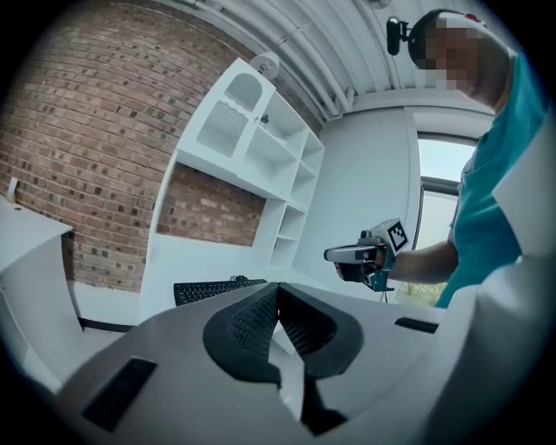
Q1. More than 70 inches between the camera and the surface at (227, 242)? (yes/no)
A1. No

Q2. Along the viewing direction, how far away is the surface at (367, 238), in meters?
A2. 0.273 meters

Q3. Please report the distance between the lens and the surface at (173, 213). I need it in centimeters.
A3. 68.7 centimeters

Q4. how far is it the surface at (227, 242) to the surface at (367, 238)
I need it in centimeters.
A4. 93.7 centimeters

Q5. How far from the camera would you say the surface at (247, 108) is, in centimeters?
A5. 55.3 centimeters

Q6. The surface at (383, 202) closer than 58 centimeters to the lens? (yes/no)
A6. No

